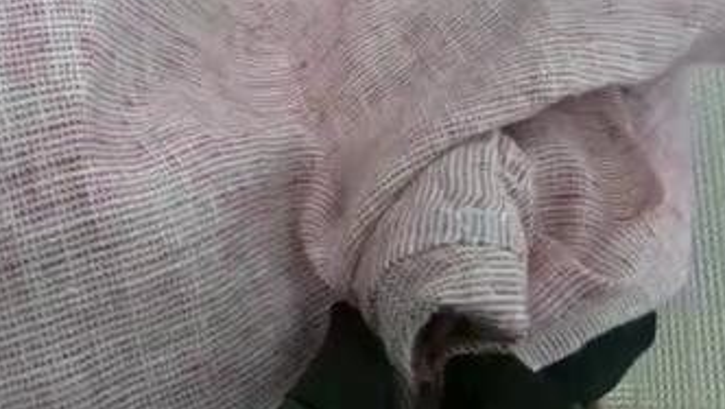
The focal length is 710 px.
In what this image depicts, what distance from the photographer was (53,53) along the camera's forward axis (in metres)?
0.113

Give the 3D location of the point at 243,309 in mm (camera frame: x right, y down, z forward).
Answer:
(-20, 18, 119)

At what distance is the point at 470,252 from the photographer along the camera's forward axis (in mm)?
94

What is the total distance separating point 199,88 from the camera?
0.127 metres

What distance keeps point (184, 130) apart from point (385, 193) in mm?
39

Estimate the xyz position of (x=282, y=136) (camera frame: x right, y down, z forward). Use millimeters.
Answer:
(-14, -12, 128)

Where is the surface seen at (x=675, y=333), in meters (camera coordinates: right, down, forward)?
(0.131, 0.054, 0.298)

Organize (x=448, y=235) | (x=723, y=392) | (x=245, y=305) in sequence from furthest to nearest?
(x=723, y=392)
(x=245, y=305)
(x=448, y=235)

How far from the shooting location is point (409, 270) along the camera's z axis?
9.5 centimetres

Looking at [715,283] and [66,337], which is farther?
[715,283]

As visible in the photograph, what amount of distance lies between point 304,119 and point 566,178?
0.156ft

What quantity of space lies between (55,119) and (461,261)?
0.220 feet

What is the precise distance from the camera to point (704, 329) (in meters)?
0.288

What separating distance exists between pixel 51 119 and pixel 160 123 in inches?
0.70

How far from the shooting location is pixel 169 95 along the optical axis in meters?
0.123

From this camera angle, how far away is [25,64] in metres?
0.110

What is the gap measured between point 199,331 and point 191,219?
0.018 metres

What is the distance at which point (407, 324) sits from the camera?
0.092m

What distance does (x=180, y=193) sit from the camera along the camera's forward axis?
0.116 metres

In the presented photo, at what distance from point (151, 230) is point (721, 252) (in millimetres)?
251

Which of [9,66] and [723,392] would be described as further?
[723,392]

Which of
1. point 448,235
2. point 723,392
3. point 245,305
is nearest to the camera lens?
point 448,235

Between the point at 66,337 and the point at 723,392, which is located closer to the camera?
the point at 66,337
